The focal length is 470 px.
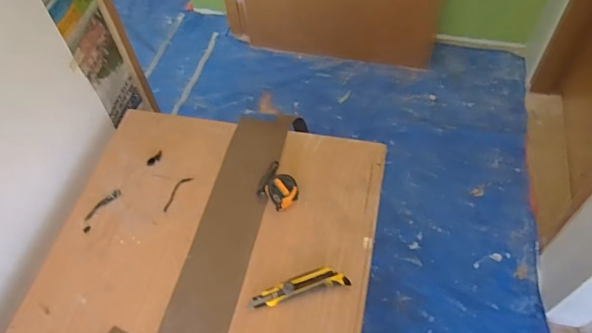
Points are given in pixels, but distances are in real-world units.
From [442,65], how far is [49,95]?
63.12 inches

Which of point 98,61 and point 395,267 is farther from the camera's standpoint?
point 395,267

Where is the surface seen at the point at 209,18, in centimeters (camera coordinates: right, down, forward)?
(-42.2, -72.2, 226.9)

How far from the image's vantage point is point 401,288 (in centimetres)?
145.3

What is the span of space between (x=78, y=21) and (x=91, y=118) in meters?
0.21

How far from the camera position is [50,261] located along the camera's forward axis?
876 mm

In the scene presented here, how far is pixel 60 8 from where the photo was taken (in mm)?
914

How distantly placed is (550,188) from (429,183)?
46.0 centimetres

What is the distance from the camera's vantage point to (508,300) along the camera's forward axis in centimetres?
141.3

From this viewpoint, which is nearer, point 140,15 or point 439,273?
point 439,273

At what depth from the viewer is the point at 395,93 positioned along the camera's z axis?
6.337 feet

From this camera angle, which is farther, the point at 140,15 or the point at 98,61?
the point at 140,15

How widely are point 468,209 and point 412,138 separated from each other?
1.131ft

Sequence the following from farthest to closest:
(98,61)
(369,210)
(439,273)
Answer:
1. (439,273)
2. (98,61)
3. (369,210)

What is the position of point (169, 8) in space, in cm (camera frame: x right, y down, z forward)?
(-65.9, -82.2, 242.0)

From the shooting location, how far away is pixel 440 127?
181.8 cm

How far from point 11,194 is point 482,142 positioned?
5.114 ft

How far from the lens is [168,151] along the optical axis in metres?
1.01

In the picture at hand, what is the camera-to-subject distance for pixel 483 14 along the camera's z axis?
2156 mm

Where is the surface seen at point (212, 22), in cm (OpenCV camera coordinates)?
(-40.1, -69.4, 224.0)

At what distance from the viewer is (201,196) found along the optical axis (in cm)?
94.3

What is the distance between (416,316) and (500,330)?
0.24m

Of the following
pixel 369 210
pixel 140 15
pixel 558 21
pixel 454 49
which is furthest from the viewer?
pixel 140 15
